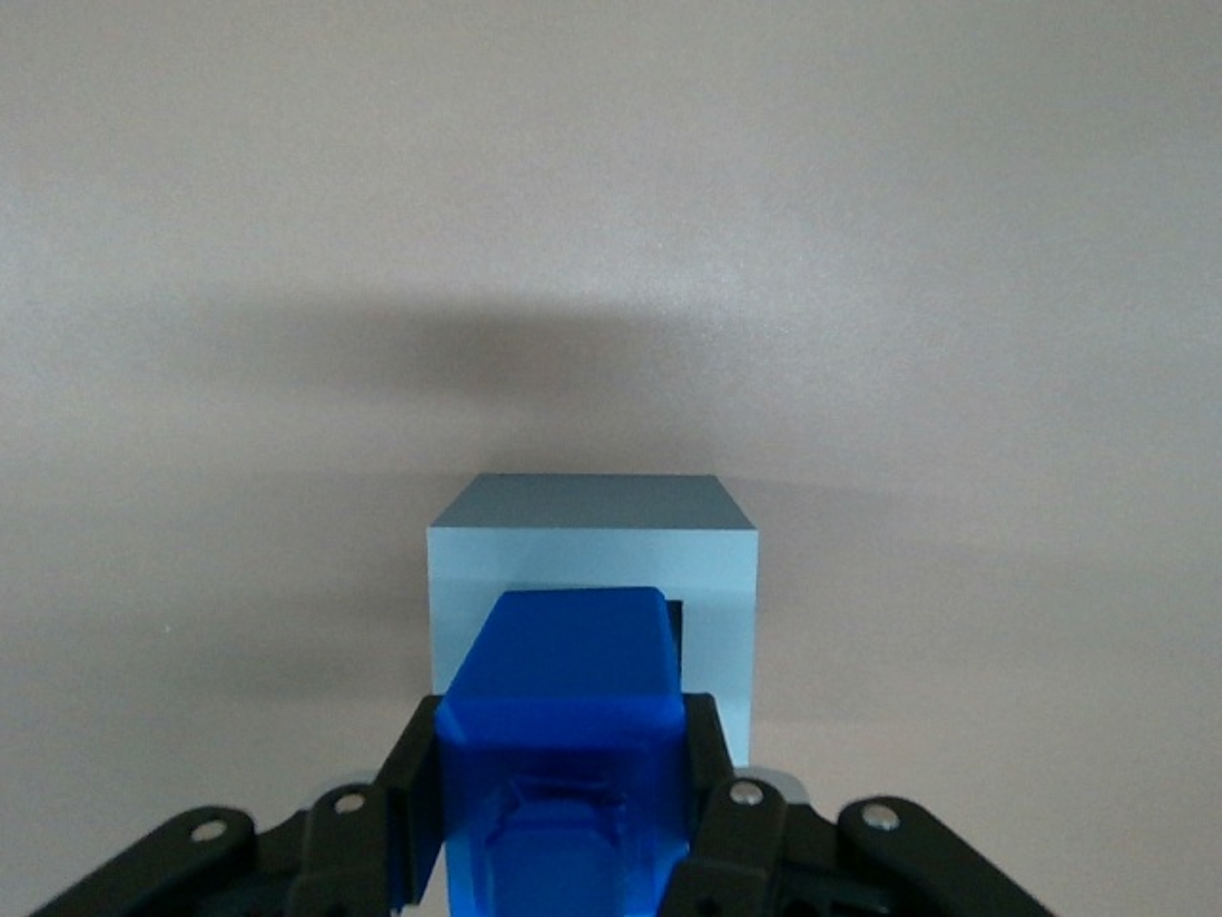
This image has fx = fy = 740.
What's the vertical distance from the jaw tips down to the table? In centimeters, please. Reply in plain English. The tips are 12.9 centimeters up.
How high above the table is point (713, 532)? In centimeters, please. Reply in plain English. Its height is 8.3 centimeters.
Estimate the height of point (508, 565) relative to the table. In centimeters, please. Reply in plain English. Its height is 8.0 centimeters.
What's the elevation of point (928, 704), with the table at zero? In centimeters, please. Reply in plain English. Its height is 0.0 centimeters.
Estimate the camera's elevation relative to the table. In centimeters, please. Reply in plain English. The camera is at 27.5 centimeters.
